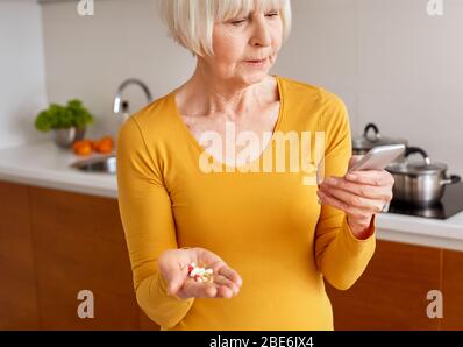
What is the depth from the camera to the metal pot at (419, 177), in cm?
187.4
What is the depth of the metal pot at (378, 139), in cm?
215.0
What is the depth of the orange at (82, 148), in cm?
274.0
